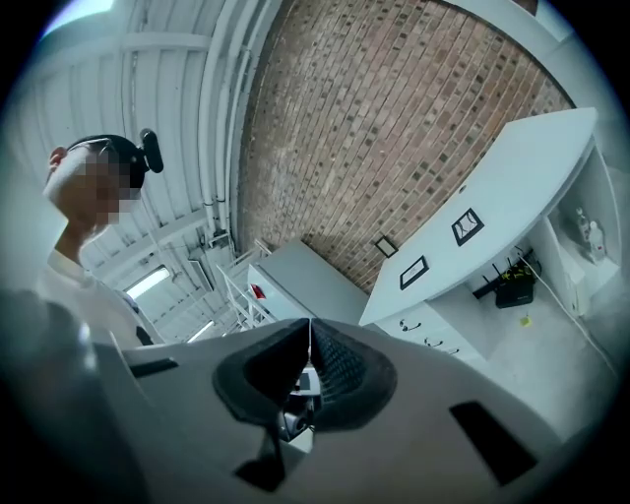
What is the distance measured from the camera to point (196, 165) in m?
1.409

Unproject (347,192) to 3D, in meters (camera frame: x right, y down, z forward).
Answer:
(0.262, -0.407, 1.036)

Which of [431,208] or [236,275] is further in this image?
[236,275]

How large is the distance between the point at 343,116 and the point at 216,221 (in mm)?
1990

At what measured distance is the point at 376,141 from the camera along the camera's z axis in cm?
75.5

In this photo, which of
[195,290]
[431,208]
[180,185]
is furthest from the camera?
[195,290]

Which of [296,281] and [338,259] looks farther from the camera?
[338,259]

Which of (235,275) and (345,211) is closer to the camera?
(345,211)

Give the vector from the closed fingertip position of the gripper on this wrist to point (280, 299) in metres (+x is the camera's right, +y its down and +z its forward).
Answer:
(-0.242, 0.349, 1.003)

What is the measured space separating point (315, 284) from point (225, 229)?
1723 millimetres

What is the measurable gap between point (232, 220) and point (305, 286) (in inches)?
73.07

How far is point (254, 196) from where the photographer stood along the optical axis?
1.658 metres

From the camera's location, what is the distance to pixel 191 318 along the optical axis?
3234 mm

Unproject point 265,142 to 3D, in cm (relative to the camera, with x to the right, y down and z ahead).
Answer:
(-43.7, -98.9, 118.9)

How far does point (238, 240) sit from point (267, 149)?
1760mm

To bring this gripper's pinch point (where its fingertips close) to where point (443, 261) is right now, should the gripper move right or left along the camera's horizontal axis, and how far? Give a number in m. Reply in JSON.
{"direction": "right", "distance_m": 0.488}

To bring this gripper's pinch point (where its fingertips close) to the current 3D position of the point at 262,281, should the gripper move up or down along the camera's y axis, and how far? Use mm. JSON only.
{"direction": "down", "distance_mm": 205}

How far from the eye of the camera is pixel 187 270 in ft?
7.744

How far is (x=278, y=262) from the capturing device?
1.221m

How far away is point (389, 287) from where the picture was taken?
0.728 m

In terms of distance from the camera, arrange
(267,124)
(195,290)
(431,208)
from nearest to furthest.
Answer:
(431,208) → (267,124) → (195,290)

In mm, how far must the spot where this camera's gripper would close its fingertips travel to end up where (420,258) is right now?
715

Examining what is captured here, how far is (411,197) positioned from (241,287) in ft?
5.727

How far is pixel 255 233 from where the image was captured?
6.722ft

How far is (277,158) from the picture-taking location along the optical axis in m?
1.218

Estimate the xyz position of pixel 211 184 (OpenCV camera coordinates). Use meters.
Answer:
(-1.105, -0.696, 1.380)

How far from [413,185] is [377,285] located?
26.37 inches
